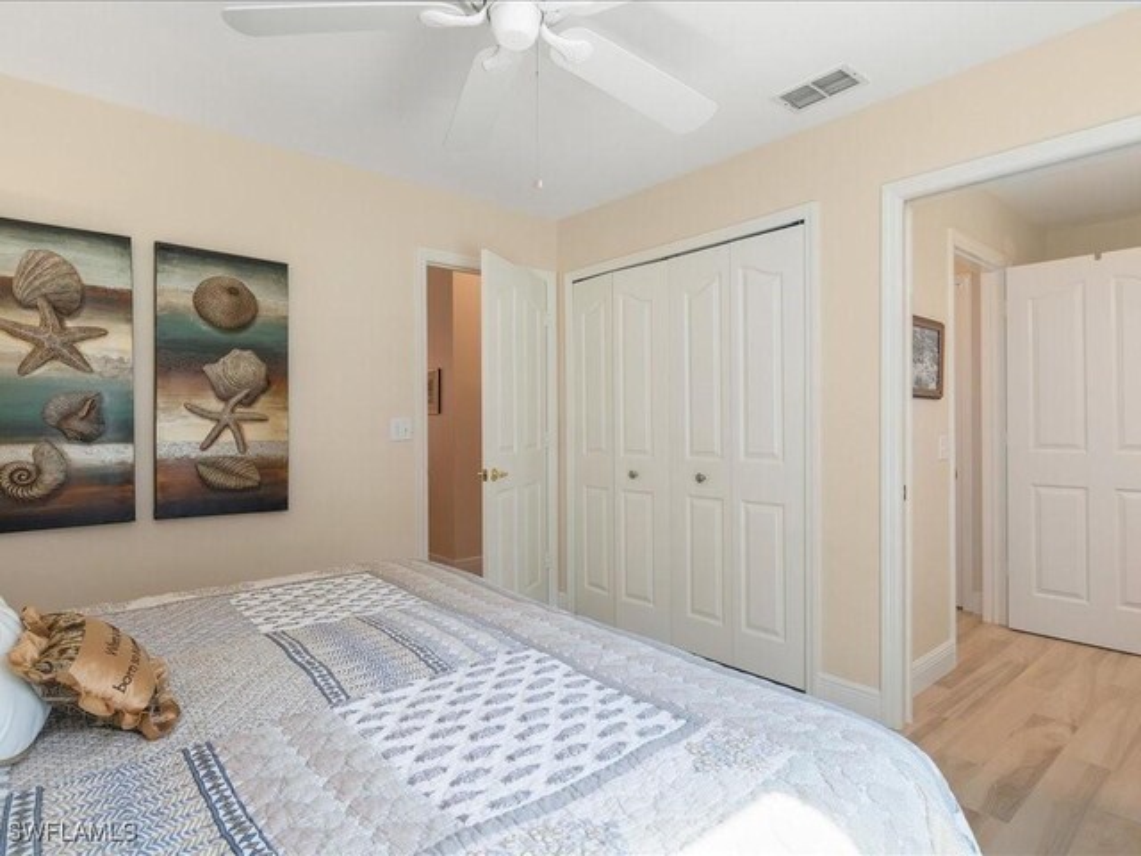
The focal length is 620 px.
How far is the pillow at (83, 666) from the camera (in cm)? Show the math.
Edge pixels: (13, 645), (181, 714)
Physical span: about 30.4 cm
Span in the image = sqrt((181 - 13)^2 + (714 - 645)^2) = 182 px
Depth = focal length * physical span / span in the image = 620 * 30.4 / 182 = 103.6 cm
